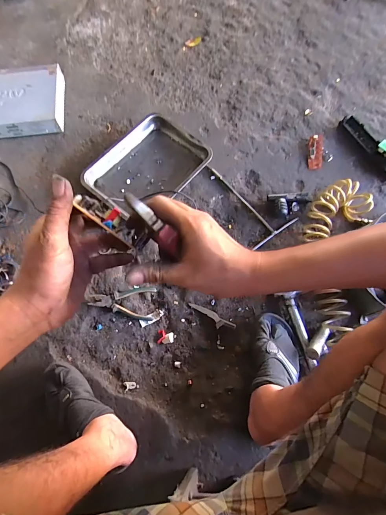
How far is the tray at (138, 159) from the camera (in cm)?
89.8
